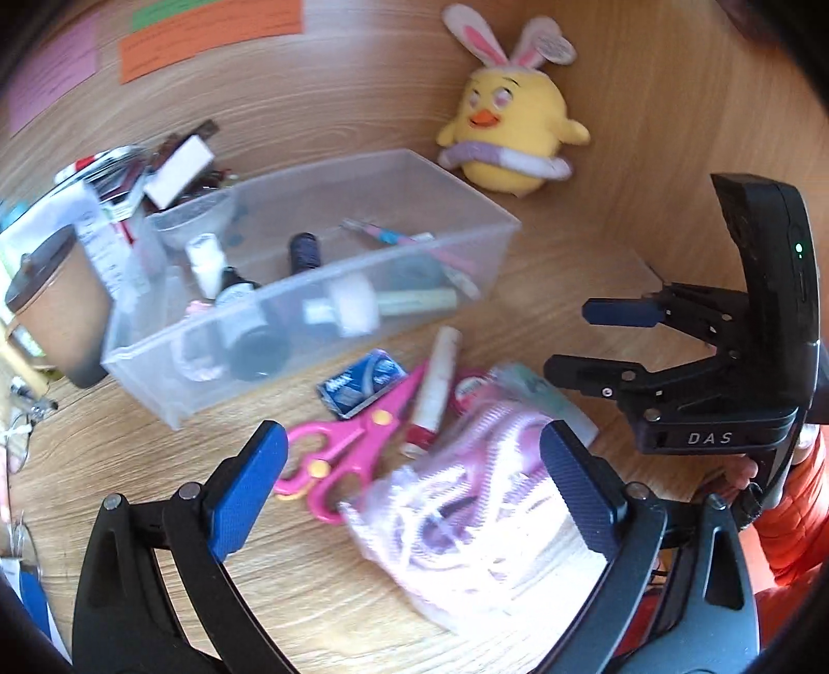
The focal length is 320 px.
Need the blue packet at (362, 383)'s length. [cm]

5.1 cm

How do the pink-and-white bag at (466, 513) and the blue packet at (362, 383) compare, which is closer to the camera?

The pink-and-white bag

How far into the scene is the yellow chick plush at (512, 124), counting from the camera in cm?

28.6 cm

